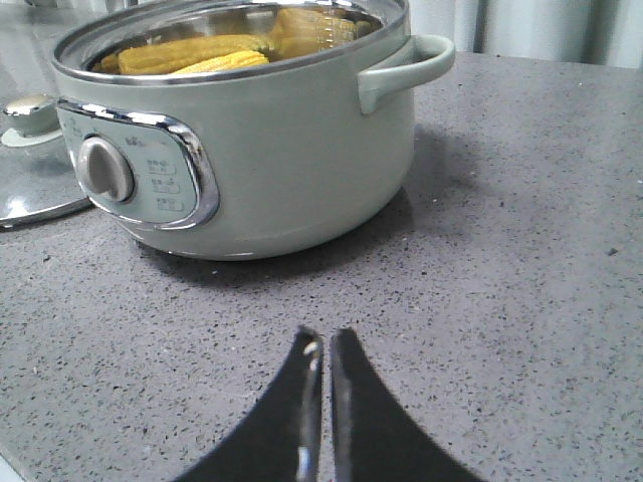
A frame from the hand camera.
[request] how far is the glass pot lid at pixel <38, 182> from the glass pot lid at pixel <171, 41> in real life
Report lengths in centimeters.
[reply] Roughly 17.9cm.
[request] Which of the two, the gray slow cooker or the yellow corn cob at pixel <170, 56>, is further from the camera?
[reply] The yellow corn cob lies farther out.
